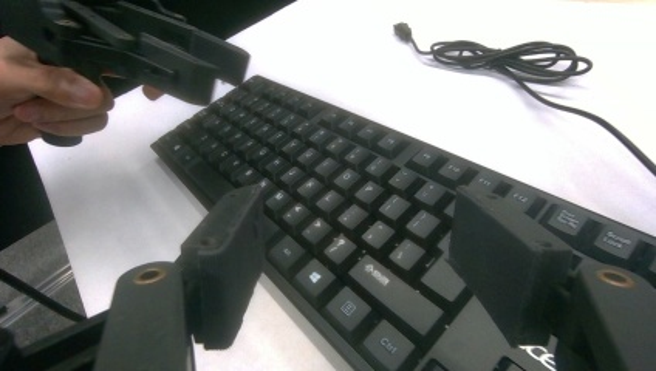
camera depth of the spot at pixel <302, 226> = 19.4 centimeters
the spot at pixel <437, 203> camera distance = 17.9 centimeters
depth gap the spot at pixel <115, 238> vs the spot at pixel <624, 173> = 6.2 centimeters
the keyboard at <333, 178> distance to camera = 21.6 centimeters
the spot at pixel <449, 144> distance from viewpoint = 23.9 centimeters
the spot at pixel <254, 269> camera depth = 8.8 centimeters
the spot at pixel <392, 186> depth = 19.6 centimeters
